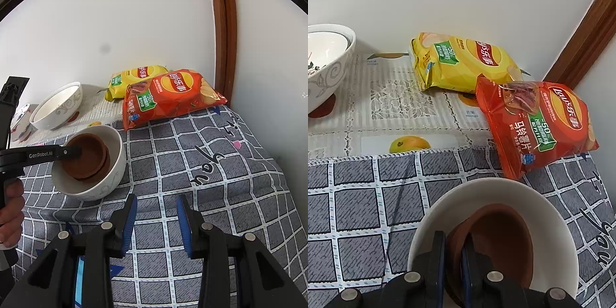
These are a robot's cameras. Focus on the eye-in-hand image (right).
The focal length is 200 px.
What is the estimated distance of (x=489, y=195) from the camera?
14.0cm

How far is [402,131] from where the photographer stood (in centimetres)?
20.5

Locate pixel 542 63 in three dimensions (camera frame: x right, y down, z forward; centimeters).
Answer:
(19.7, -22.7, 43.8)

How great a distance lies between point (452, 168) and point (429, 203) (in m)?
0.04

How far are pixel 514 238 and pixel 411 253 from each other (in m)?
0.07

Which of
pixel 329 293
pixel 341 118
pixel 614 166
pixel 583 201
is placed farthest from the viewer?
pixel 614 166

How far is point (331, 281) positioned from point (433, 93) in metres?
0.24

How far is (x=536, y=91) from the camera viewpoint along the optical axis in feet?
0.72

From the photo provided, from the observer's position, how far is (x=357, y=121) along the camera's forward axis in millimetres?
200

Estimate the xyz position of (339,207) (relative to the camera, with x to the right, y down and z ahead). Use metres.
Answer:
(-0.099, 0.040, 0.138)

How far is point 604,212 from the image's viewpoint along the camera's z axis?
223mm

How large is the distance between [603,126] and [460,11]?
37.6 centimetres

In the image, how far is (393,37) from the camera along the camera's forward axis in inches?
11.34

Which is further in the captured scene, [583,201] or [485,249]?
[583,201]

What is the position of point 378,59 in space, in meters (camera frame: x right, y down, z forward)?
(-0.127, -0.156, 0.280)

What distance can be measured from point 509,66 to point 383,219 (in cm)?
27.6

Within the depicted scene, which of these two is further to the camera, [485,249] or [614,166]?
[614,166]

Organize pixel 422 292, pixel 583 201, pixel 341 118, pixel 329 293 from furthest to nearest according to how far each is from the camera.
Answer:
pixel 583 201 → pixel 341 118 → pixel 329 293 → pixel 422 292

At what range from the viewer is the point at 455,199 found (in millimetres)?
123

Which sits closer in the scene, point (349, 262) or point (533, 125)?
point (349, 262)

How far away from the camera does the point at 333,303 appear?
4.7 cm

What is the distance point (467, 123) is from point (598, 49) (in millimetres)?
386

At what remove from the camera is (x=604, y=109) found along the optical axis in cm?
37.5
